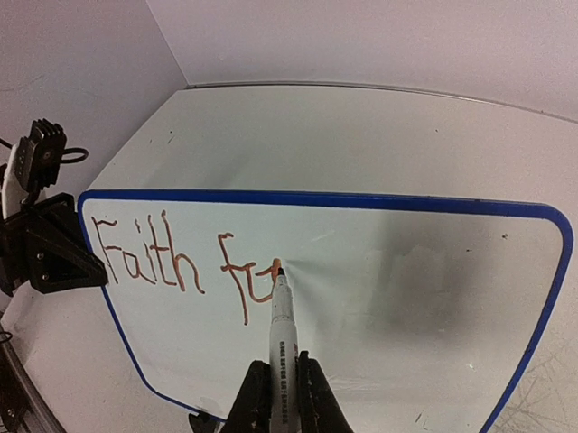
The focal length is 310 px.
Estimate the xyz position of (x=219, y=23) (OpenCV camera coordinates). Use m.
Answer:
(-0.140, -0.431, 0.589)

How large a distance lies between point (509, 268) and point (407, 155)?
1.030 feet

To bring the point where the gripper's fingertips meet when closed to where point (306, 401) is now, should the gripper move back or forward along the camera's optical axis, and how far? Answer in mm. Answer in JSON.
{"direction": "back", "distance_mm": 25}

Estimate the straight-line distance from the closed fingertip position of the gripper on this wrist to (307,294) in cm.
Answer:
5.6

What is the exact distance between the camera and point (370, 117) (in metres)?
0.464

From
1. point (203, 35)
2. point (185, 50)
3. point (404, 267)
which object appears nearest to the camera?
point (404, 267)

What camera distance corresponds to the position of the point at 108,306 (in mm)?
228

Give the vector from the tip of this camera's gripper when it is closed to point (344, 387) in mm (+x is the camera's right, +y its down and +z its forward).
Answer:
(35, 51, 71)

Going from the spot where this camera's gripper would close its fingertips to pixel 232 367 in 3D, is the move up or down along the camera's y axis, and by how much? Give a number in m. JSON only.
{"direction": "down", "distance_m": 0.051}

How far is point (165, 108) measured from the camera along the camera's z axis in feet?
2.310

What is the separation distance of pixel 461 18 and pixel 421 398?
0.514 metres

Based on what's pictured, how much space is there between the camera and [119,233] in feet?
0.609

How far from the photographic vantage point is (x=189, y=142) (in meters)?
0.564

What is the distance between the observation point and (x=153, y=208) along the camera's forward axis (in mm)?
165

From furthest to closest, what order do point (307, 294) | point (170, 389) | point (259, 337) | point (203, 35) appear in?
point (203, 35) → point (170, 389) → point (259, 337) → point (307, 294)

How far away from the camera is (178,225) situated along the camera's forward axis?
6.38 inches

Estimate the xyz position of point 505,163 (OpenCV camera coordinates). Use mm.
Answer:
(301, -72, 342)

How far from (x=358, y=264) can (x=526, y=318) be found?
0.092m

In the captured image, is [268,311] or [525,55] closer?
[268,311]

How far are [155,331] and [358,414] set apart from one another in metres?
0.157

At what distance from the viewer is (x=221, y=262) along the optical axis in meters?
0.160

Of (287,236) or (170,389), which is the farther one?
(170,389)

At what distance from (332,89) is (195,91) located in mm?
364

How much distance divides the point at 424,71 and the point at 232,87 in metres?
0.415

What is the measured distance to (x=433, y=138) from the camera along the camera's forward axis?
404 mm

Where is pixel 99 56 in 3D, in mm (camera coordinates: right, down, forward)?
(-410, -362, 552)
